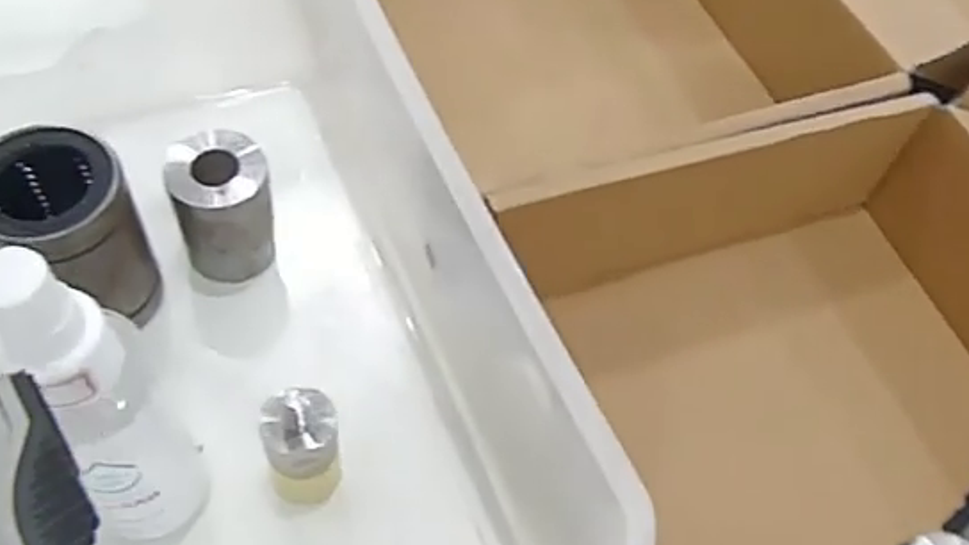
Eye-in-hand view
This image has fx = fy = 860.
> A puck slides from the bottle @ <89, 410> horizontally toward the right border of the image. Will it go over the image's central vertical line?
yes
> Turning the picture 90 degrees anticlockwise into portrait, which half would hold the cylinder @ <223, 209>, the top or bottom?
bottom
